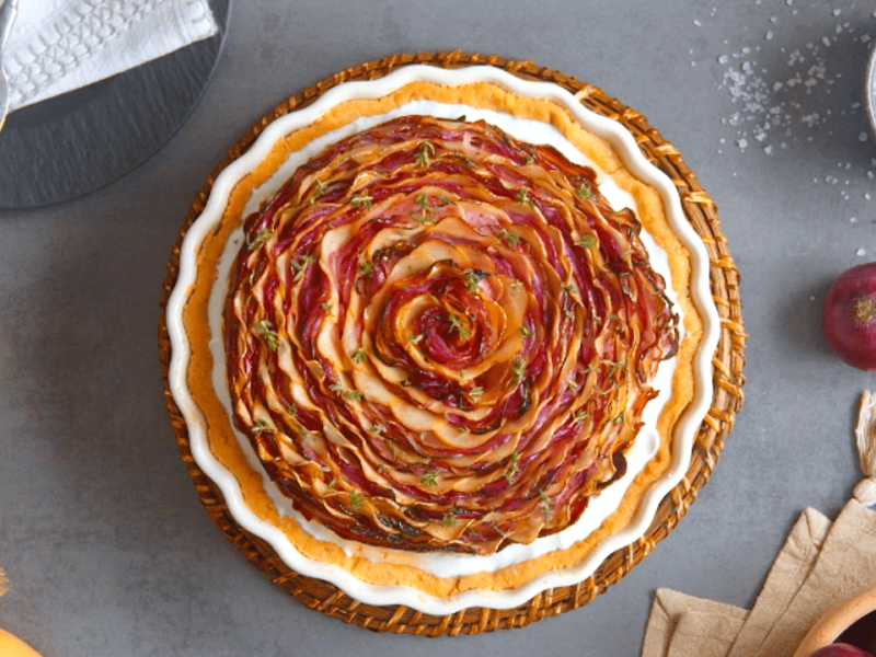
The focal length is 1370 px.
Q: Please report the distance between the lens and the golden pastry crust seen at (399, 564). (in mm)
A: 708 mm
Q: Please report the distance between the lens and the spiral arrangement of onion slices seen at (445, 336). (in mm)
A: 645 mm
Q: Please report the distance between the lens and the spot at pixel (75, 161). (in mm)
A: 836 mm
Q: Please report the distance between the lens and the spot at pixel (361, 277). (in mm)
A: 640 mm
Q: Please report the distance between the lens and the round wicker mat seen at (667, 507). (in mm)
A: 778 mm
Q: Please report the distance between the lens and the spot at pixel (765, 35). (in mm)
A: 862 mm
